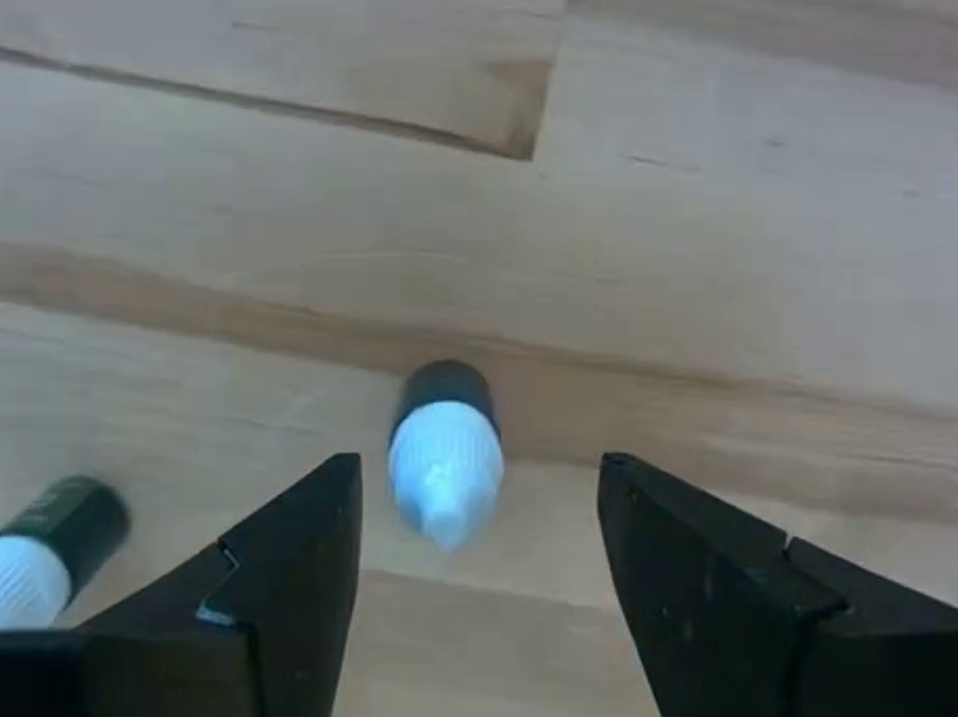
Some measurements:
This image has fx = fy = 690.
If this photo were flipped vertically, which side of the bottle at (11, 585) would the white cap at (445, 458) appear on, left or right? right
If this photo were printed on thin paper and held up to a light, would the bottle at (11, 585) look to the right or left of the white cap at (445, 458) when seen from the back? right
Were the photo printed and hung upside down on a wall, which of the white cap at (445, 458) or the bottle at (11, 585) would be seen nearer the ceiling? the bottle
